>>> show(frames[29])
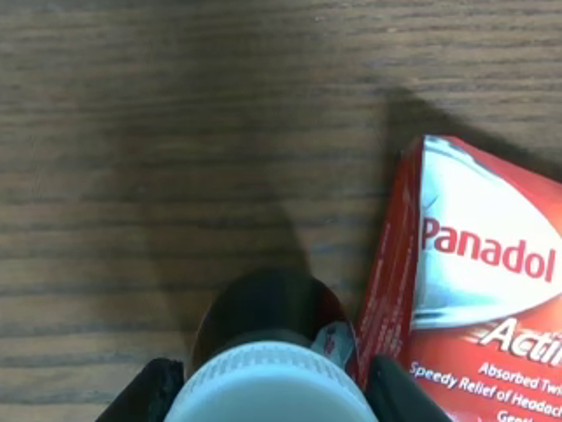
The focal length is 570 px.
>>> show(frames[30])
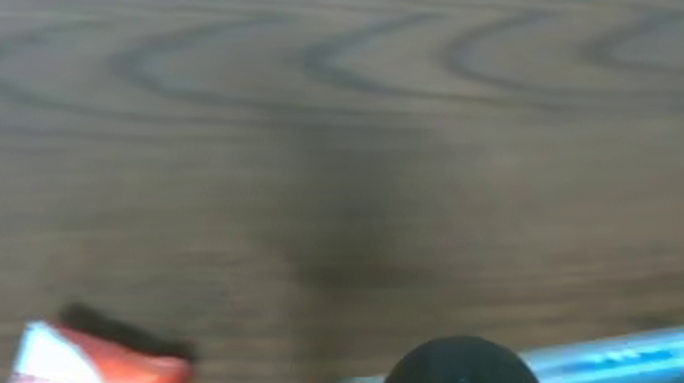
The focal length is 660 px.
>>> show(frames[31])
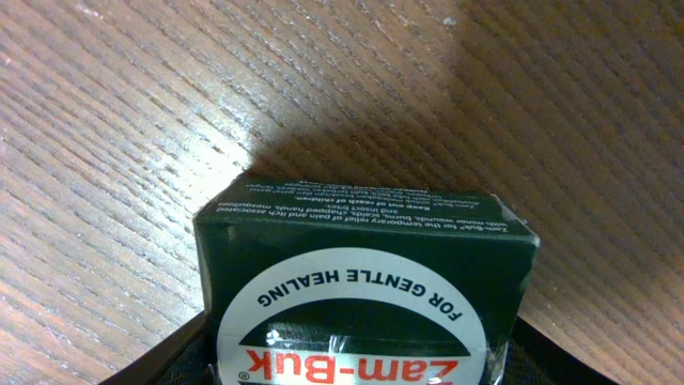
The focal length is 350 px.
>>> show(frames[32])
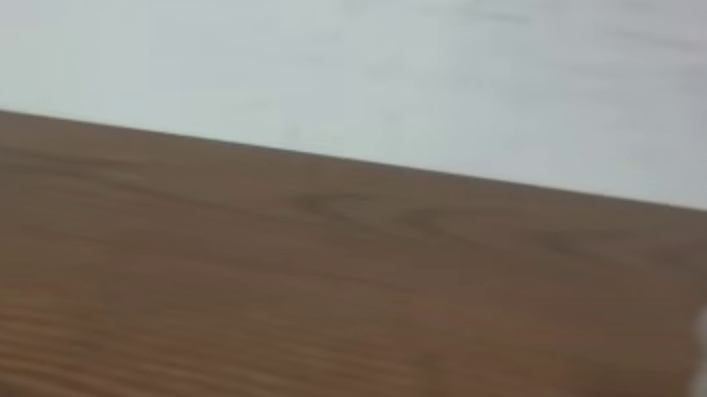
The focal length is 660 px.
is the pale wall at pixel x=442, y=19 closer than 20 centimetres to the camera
Nope.
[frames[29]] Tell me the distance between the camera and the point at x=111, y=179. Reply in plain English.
Maybe 18.0 centimetres.
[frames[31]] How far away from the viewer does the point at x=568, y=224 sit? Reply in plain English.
About 8.7 centimetres.
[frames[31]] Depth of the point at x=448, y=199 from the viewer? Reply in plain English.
That's 7.9 centimetres.
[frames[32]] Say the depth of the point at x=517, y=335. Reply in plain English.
I'd estimate 41.1 centimetres.
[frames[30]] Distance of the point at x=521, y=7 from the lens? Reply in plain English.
Depth: 45.8 centimetres.
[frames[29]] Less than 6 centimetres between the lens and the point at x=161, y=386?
Nope.
